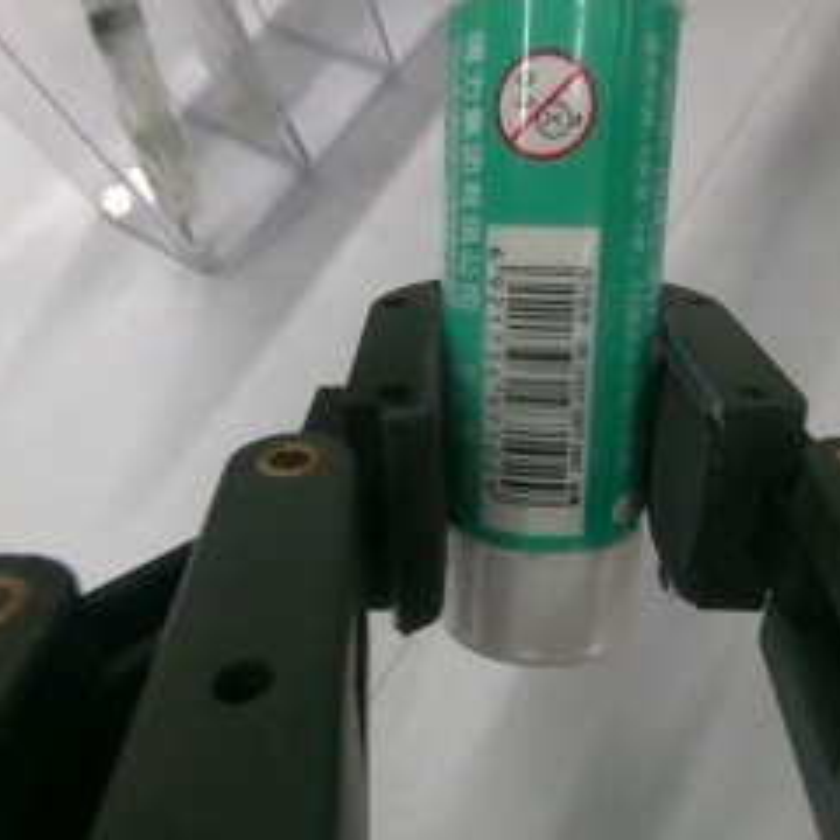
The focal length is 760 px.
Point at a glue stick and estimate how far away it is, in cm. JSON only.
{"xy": [561, 61], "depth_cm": 8.6}
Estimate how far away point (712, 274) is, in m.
0.182
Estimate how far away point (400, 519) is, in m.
0.087
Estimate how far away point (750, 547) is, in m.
0.088
